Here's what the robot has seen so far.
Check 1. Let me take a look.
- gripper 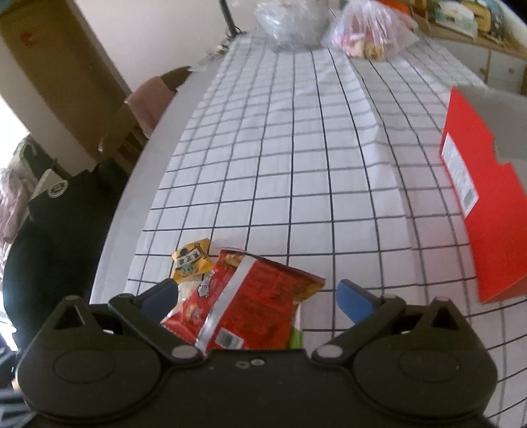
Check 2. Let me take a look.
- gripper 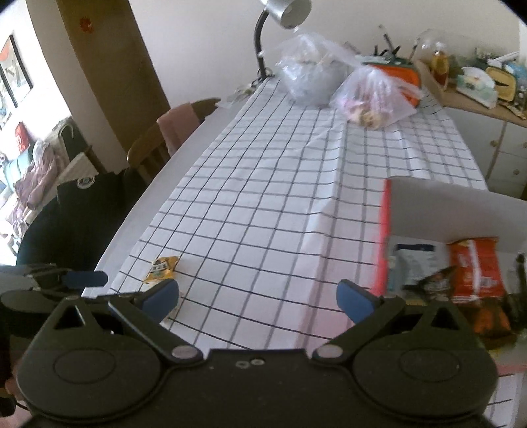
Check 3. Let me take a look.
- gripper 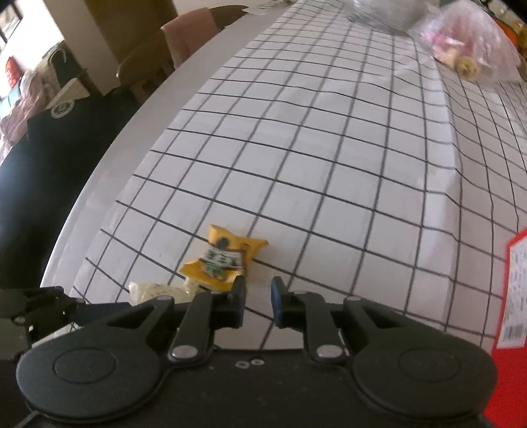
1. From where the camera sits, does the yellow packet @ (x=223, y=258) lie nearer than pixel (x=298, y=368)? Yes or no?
No.
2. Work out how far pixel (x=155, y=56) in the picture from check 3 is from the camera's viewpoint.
Roughly 0.509 m from the viewpoint.
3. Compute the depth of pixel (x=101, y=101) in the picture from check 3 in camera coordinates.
Maybe 0.489 m.
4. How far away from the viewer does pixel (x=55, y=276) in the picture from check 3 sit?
0.225 m from the camera.
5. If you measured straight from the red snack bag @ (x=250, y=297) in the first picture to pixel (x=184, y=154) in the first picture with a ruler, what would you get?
Roughly 0.310 m.
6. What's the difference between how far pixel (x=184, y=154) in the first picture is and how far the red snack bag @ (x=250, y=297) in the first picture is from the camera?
0.223 m.
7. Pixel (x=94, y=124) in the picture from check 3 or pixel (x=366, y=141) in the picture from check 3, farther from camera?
Pixel (x=94, y=124) in the picture from check 3, by depth.
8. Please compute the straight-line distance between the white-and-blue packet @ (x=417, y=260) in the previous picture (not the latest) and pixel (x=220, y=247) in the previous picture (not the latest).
0.296 m
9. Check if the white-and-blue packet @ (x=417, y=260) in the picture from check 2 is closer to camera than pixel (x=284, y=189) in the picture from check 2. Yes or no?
Yes.
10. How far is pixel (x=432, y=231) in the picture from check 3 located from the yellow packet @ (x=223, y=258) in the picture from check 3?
Best guess: 0.174 m.
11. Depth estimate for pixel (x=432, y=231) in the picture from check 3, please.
Roughly 0.173 m from the viewpoint.
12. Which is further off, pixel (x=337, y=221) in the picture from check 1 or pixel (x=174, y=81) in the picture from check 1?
It would be pixel (x=174, y=81) in the picture from check 1.
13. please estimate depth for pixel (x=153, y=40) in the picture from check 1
Roughly 0.770 m.
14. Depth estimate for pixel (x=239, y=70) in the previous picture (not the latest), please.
Its depth is about 0.960 m.
